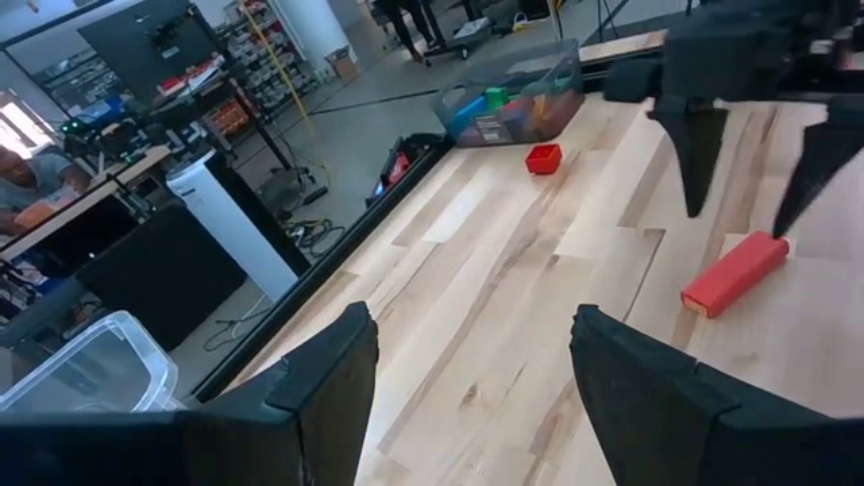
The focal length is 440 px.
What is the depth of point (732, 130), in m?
0.429
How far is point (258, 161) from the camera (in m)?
4.045
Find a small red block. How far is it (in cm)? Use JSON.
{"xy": [733, 276], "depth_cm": 29.3}
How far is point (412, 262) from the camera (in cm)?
49.9
